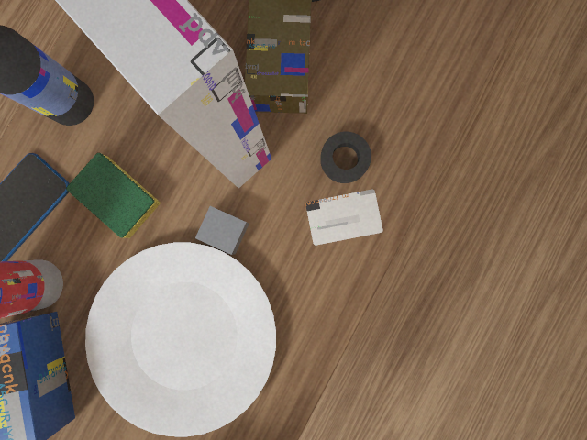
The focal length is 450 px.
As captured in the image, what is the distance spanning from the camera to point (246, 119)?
1.188 feet

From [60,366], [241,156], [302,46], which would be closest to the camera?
[241,156]

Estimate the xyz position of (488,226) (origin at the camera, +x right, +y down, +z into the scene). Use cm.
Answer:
(60.3, 2.1, 139.8)

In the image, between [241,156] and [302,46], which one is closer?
[241,156]

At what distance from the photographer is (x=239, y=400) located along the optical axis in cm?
52.4

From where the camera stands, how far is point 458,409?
4.486 feet

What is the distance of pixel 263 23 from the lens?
19.77 inches

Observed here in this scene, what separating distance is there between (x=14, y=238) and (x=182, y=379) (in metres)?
0.267

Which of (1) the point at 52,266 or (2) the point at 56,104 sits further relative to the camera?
(1) the point at 52,266

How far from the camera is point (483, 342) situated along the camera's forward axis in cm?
137.8

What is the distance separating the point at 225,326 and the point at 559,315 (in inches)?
48.51

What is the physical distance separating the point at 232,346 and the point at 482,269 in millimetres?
1074

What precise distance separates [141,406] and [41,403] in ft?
0.343

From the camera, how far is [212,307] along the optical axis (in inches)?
21.41

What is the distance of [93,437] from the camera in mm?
542

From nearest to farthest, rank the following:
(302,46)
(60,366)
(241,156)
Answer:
(241,156) < (302,46) < (60,366)

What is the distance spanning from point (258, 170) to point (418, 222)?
95.5cm

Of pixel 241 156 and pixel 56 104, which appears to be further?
pixel 56 104

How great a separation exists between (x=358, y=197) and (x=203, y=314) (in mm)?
235

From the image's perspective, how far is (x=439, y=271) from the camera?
4.571 feet

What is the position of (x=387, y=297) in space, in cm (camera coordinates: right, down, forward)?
(28.9, 23.9, 139.2)

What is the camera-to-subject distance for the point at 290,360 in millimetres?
542

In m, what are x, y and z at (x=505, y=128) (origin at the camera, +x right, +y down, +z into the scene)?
(0.664, -0.286, 1.415)
